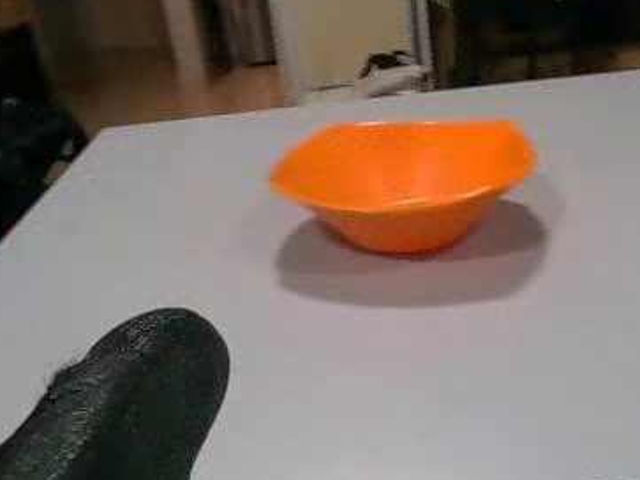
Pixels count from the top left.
[INFO] the surface at 415,145 camera range: 52.6 centimeters
[INFO] dist the surface at 360,237 to the surface at 573,322: 14.8 centimeters
[INFO] camera-to-surface at 348,355 distance: 38.3 centimeters
[INFO] point-to-point distance the surface at 453,251–the surface at 415,145: 9.5 centimeters
[INFO] the surface at 103,472 distance from viewpoint: 6.7 centimeters
[INFO] closer to viewer the surface at 573,322 vs the surface at 360,237: the surface at 573,322
